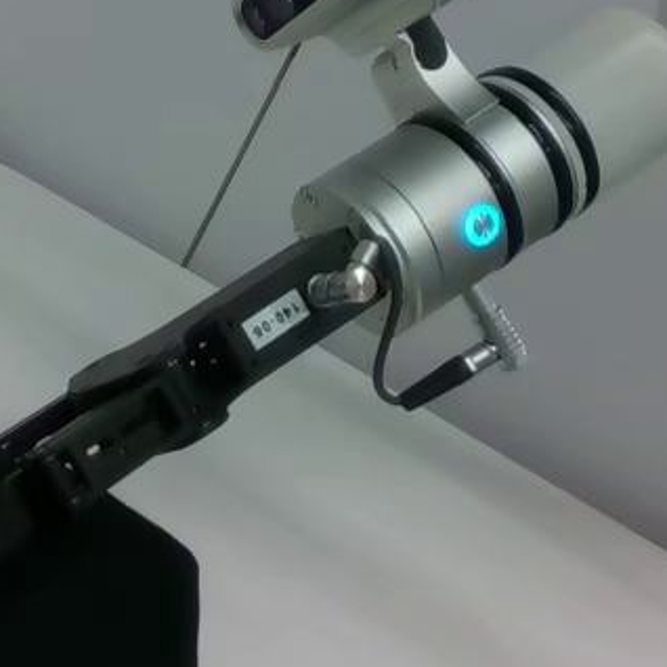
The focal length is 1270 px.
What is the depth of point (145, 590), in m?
0.432
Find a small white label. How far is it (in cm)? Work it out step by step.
Location: (273, 321)
Endpoints: (247, 338), (304, 302)
Span in pixels = sqrt((304 - 247)**2 + (338 - 302)**2) = 67 px
Real span ~ 2.3 cm
Depth = focal length * real span / span in pixels = 1270 * 2.3 / 67 = 43.6 cm
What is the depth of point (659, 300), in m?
0.808
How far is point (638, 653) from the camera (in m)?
0.602
